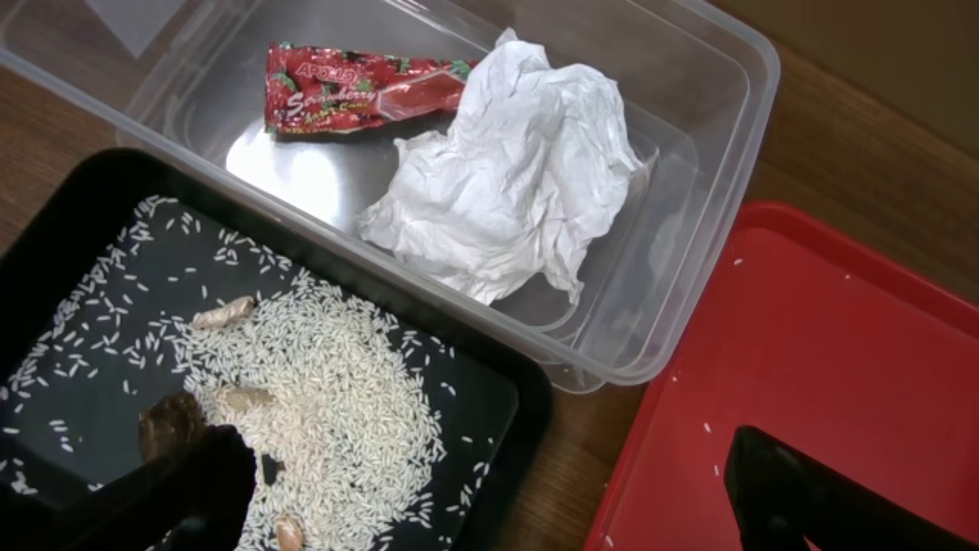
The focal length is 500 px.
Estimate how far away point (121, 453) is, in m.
0.256
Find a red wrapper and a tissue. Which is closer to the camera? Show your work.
Red wrapper: pixel (338, 91), depth ≈ 30.1 cm
Tissue: pixel (497, 205), depth ≈ 26.6 cm
Depths: 26.6 < 30.1
Closer: tissue
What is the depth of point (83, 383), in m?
0.260
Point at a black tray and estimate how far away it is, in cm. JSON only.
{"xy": [497, 412], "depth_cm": 28.6}
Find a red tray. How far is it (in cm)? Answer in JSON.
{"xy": [828, 354], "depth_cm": 32.0}
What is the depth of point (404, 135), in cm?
31.1
